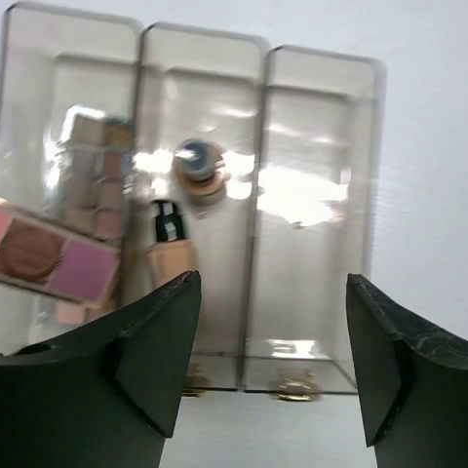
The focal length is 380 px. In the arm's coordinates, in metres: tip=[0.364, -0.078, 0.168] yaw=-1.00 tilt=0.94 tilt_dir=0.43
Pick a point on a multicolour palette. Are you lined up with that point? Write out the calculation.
Multicolour palette: pixel (29, 253)
Spot straight below the gripper: (244, 267)
Error right in the image ~ -0.133 m
Error up in the image ~ 0.012 m
Image right, in the arm's axes = (cos(yaw), sin(yaw)) = (cos(-1.00), sin(-1.00)) = (0.540, -0.841)
Image up, in the arm's axes = (-sin(yaw), cos(yaw)) = (0.841, 0.540)
Move = error right * image right + error up * image up = -0.133 * (0.540, -0.841) + 0.012 * (0.841, 0.540) = (-0.062, 0.118) m
New position = tip + move = (0.364, -0.078) + (-0.062, 0.118) = (0.302, 0.040) m
Length of the move = sqrt((-0.062)**2 + 0.118**2) = 0.133 m
Lined up (within 0.02 m)? 0.133 >= 0.02, so no
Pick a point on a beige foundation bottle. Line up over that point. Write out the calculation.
Beige foundation bottle: pixel (172, 257)
Spot straight below the gripper: (244, 267)
Error right in the image ~ -0.053 m
Error up in the image ~ 0.009 m
Image right, in the arm's axes = (cos(yaw), sin(yaw)) = (cos(-1.00), sin(-1.00)) = (0.540, -0.841)
Image up, in the arm's axes = (-sin(yaw), cos(yaw)) = (0.841, 0.540)
Move = error right * image right + error up * image up = -0.053 * (0.540, -0.841) + 0.009 * (0.841, 0.540) = (-0.021, 0.049) m
New position = tip + move = (0.364, -0.078) + (-0.021, 0.049) = (0.343, -0.029) m
Length of the move = sqrt((-0.021)**2 + 0.049**2) = 0.053 m
Lined up before moving (within 0.02 m)? 0.053 >= 0.02, so no
